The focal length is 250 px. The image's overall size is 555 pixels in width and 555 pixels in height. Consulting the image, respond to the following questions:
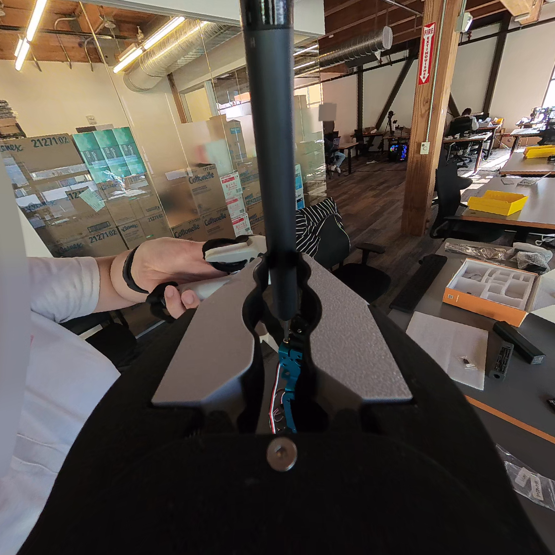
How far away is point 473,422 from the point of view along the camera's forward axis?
5.7cm

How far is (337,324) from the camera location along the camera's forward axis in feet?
0.281

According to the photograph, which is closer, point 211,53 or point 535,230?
point 535,230

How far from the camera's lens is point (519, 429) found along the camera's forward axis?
704 millimetres

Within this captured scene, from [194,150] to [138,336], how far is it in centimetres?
184.3

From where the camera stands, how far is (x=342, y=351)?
76 mm

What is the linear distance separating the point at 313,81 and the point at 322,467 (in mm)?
4198

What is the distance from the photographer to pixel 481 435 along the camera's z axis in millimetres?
55

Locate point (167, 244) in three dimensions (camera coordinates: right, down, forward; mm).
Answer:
(-129, -40, 303)

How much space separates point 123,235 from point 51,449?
2203 mm

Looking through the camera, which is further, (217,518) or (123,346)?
(123,346)

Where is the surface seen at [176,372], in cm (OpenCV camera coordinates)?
(-2.8, 2.6, 7.2)

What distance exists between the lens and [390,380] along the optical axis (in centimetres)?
6.7

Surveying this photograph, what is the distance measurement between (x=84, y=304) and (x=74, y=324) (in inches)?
71.35

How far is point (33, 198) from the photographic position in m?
1.776

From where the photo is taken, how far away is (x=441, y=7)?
2.246 meters

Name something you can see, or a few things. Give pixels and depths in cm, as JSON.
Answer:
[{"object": "office chair", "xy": [324, 238], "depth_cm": 188.2}, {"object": "white foam insert", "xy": [489, 290], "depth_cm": 111.7}, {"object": "blue metal bracket", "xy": [289, 361], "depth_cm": 20.7}, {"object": "white foam sheet", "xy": [447, 348], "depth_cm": 97.0}]

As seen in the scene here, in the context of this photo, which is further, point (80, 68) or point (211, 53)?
point (80, 68)
